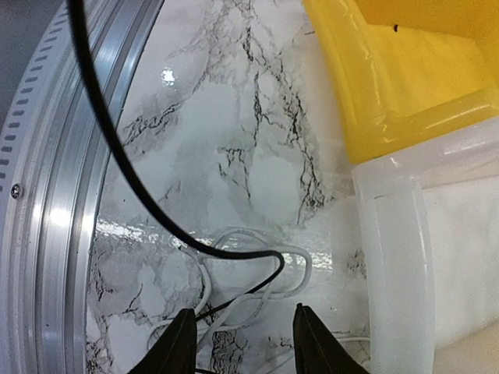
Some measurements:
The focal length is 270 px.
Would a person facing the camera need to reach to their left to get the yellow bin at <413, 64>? Yes.
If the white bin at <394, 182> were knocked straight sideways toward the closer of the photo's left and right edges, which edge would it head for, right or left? Right.
